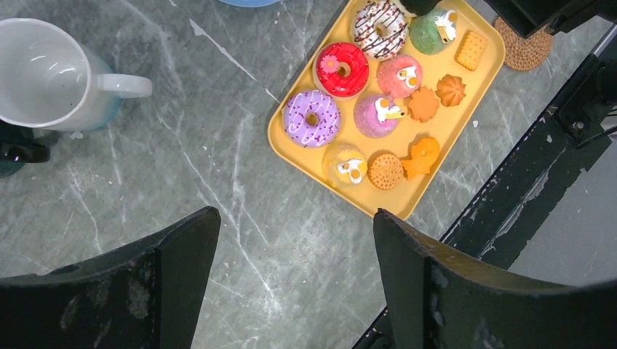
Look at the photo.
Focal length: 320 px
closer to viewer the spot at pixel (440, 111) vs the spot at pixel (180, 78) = spot at pixel (180, 78)
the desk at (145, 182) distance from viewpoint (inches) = 14.2
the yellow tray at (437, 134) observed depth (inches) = 16.9
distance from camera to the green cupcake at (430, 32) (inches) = 15.2
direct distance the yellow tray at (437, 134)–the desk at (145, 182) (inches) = 14.8
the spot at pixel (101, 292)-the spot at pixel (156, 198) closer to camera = spot at pixel (101, 292)
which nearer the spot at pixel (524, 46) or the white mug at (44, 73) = white mug at (44, 73)
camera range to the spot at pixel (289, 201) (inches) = 15.6
